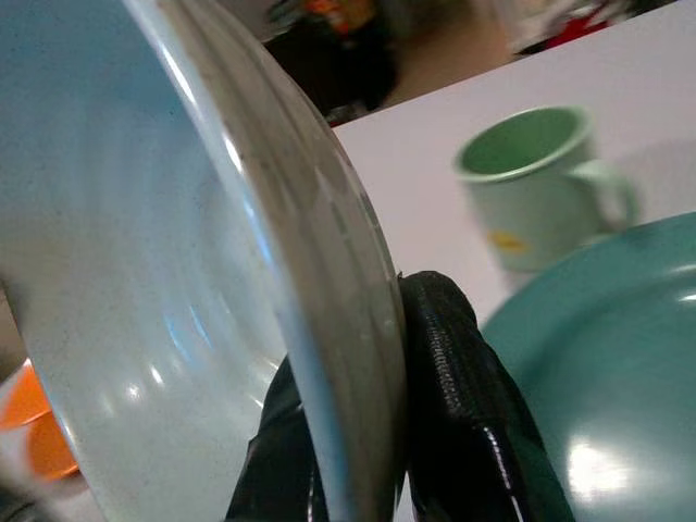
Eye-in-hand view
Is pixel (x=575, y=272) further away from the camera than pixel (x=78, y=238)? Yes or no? Yes
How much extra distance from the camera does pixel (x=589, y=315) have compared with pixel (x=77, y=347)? 6.4 centimeters
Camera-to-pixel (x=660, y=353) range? 20.2 centimeters
